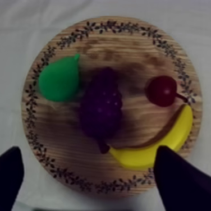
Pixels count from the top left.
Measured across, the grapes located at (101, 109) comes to 62 mm.
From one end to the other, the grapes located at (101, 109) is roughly 121 mm.
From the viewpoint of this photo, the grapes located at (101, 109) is 311 mm away.
